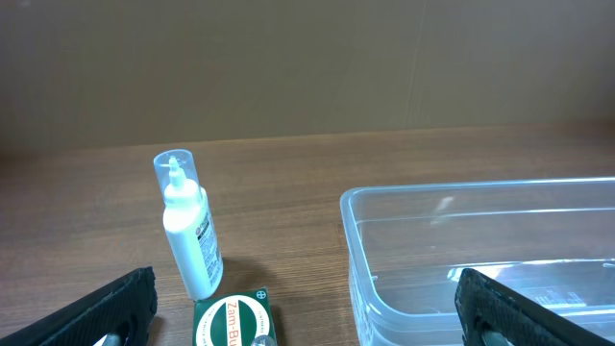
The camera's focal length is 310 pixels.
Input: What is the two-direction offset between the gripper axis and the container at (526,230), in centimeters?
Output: 21.4cm to the right, then 11.1cm down
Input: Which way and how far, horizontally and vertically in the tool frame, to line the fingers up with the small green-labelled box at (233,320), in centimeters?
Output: 5.8cm to the left, then 13.7cm down
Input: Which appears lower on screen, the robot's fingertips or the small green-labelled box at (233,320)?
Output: the small green-labelled box at (233,320)
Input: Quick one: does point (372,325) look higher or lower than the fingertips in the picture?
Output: lower
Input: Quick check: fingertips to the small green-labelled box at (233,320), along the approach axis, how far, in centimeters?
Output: 9.6cm
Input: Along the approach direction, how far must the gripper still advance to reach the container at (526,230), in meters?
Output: 0.178m
